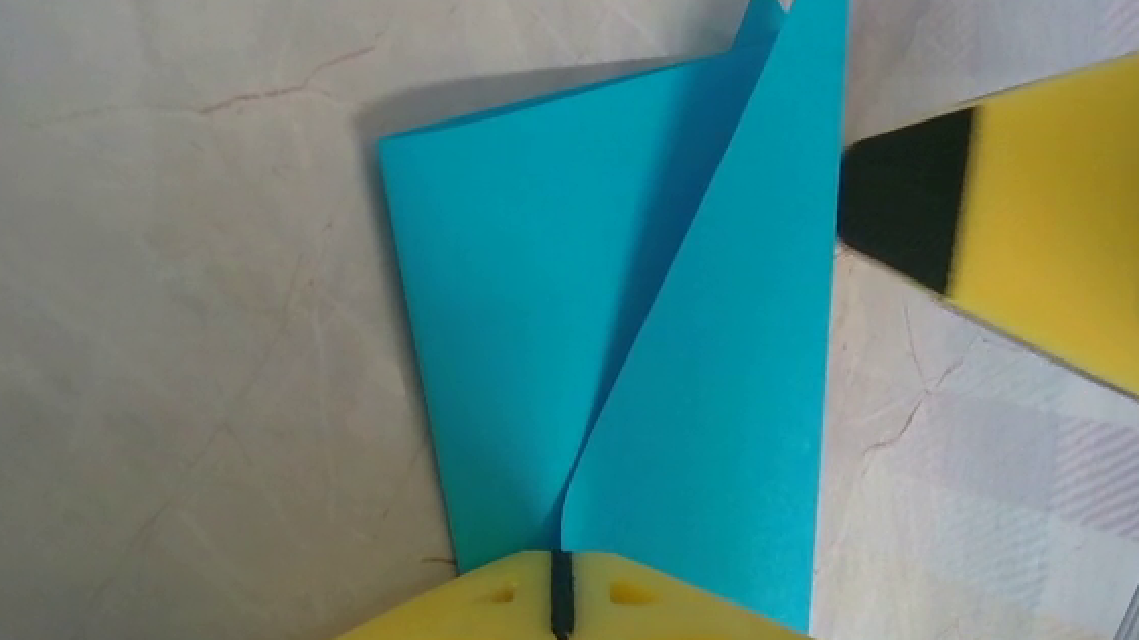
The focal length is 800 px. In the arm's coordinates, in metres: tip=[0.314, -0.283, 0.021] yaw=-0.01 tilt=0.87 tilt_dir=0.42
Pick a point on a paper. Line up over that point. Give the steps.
Paper: pixel (631, 274)
Where the gripper would land: (539, 585)
Error right in the image ~ 0.012 m
Error up in the image ~ 0.037 m
Image right, in the arm's axes = (cos(yaw), sin(yaw)) = (cos(-0.01), sin(-0.01)) = (1.000, -0.010)
Image up, in the arm's axes = (-sin(yaw), cos(yaw)) = (0.010, 1.000)
Move = error right * image right + error up * image up = 0.012 * (1.000, -0.010) + 0.037 * (0.010, 1.000) = (0.012, 0.037) m
Goal = tip + move = (0.314, -0.283) + (0.012, 0.037) = (0.326, -0.246) m
Length of the move = sqrt(0.012**2 + 0.037**2) = 0.039 m
Lined up before the move (within 0.02 m)? 0.039 >= 0.02, so no
